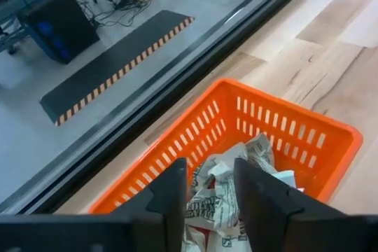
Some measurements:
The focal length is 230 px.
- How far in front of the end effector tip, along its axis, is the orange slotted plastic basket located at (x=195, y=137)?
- ~8.4 centimetres
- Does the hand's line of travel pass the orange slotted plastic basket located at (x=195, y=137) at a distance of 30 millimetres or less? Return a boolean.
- True
